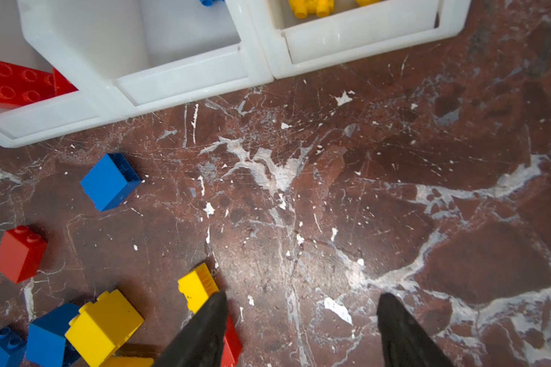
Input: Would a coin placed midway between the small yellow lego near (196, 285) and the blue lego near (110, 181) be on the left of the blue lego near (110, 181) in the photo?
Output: no
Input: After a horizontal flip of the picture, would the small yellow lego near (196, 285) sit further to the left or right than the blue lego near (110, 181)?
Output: left
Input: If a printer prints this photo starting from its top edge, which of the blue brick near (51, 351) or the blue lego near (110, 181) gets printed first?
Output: the blue lego
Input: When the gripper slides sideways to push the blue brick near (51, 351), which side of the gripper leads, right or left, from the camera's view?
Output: left
